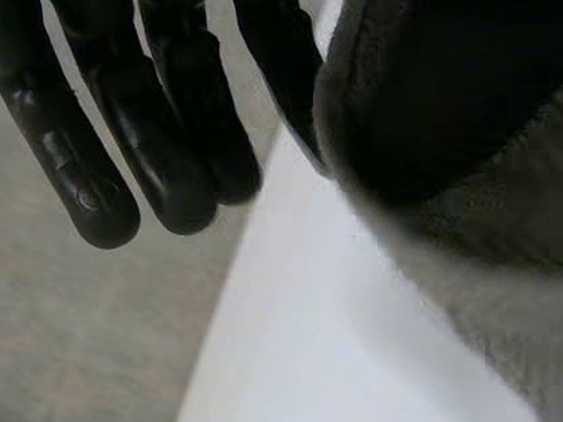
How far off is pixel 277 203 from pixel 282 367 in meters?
0.180

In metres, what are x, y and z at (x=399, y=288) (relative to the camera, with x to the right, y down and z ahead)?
(0.061, 0.040, 0.276)

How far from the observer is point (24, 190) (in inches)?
20.10

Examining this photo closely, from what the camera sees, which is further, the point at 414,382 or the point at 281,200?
the point at 281,200

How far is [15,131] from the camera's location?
50.3 cm

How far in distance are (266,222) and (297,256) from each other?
4.37 inches

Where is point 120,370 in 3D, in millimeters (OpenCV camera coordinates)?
(-177, 175, 562)

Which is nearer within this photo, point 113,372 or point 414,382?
point 414,382

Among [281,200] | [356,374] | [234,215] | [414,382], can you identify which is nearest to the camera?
[414,382]

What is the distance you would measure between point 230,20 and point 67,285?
0.324m

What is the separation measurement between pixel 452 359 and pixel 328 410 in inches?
4.00

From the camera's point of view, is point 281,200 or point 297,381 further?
point 281,200

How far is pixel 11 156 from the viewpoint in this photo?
503mm

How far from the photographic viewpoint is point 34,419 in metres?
0.538

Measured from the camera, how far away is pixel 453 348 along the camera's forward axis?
0.739ft

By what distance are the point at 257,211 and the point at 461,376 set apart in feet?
1.212

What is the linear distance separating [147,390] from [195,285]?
131 mm

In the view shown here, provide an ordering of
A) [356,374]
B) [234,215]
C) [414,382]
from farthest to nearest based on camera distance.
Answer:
[234,215] → [356,374] → [414,382]

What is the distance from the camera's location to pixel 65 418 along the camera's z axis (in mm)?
548

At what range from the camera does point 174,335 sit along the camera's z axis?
576mm

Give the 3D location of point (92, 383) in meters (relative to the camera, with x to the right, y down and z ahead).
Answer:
(-0.207, 0.188, 0.554)

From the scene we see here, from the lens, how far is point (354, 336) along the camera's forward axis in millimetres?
300

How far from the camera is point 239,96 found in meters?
0.569
